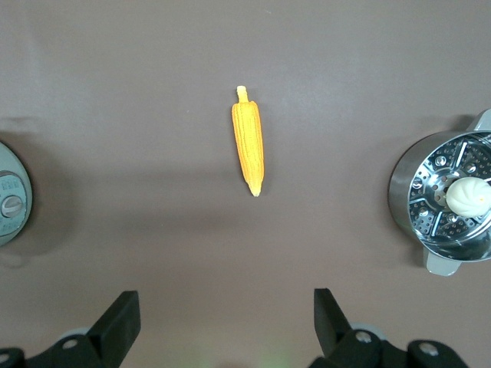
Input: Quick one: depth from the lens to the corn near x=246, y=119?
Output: ~53.0 cm
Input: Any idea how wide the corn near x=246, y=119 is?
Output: ~4.6 cm
